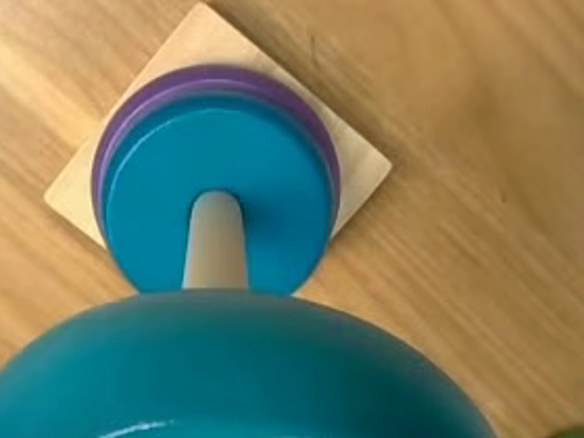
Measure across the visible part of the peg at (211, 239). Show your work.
Actual size ≈ 1.3 cm
Edges: (188, 239), (245, 239)
Apparent size = 245 - 188 = 57 px
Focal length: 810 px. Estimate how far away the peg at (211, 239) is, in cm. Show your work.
Depth = focal length · actual size / apparent size = 810 · 1.3 / 57 = 18.5 cm
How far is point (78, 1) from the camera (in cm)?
27.0
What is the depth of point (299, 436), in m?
0.068
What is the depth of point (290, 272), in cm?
23.4
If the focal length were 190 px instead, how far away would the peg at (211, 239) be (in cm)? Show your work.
Depth = focal length · actual size / apparent size = 190 · 1.3 / 57 = 4.3 cm
